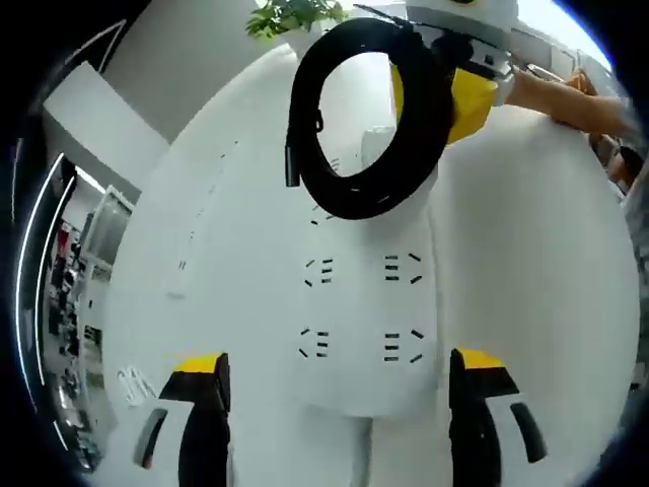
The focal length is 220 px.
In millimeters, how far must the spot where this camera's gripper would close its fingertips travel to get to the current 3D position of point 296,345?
33

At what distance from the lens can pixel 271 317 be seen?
0.17m

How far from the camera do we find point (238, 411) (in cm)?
14.6

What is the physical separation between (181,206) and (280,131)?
0.22 metres

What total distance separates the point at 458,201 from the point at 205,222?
0.984 ft

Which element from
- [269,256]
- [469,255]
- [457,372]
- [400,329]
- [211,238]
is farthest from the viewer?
[211,238]

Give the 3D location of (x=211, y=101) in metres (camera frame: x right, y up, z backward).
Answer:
(-0.564, 0.705, -0.674)

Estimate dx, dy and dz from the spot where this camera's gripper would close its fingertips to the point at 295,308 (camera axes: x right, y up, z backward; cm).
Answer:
(-2.8, 0.8, -4.1)

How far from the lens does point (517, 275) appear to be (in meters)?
0.12

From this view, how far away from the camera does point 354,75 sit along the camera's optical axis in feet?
1.00

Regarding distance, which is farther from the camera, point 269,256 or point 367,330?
point 269,256

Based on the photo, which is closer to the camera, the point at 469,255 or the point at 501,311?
the point at 501,311

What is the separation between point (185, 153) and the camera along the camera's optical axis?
1.470ft

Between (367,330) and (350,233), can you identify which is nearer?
(367,330)

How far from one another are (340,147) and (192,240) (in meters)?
0.23

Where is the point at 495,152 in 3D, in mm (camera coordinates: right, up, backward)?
(167, 107, -157)

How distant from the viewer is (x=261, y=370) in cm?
15.5

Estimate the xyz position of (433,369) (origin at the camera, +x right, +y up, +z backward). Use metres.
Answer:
(0.055, -0.063, -0.098)

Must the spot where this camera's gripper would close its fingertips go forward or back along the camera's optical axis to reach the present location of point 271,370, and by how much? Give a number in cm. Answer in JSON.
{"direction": "forward", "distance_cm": 2.8}

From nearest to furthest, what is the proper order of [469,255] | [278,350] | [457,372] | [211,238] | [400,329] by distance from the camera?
[457,372] → [400,329] → [469,255] → [278,350] → [211,238]

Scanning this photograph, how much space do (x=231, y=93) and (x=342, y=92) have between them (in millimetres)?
606

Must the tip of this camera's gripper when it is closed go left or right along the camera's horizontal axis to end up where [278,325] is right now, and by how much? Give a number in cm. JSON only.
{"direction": "left", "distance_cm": 4.3}

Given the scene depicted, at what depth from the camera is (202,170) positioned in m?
0.33

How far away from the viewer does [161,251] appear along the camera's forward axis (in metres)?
0.28

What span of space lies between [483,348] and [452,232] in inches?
3.51

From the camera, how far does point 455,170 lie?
165mm

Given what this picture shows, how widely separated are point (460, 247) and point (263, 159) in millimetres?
260
